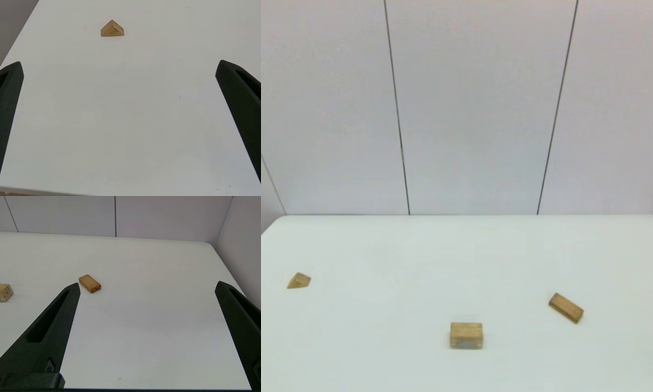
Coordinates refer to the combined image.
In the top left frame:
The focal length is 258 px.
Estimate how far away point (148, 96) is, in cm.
41.1
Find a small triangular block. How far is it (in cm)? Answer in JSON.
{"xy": [112, 29], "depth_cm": 52.4}
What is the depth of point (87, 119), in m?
0.384
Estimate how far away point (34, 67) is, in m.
0.472
